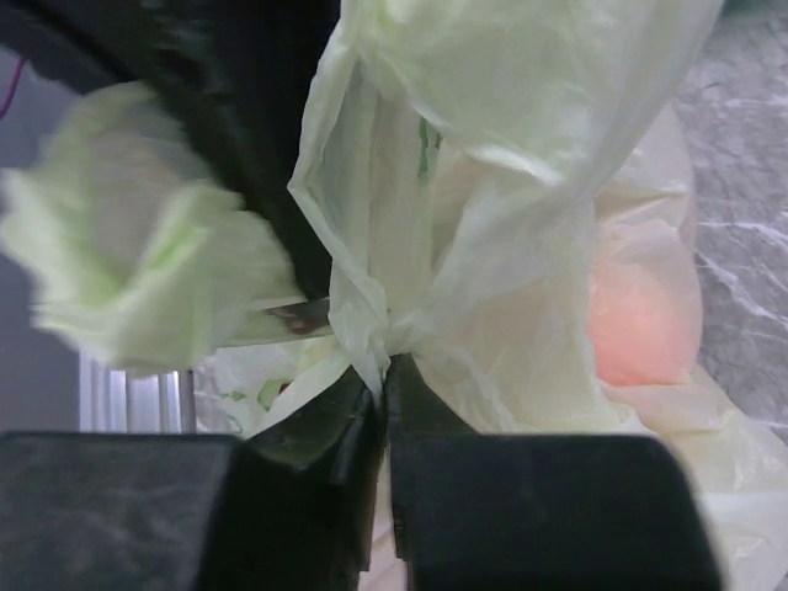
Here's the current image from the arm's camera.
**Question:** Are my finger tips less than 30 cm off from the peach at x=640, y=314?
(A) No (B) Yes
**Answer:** (B)

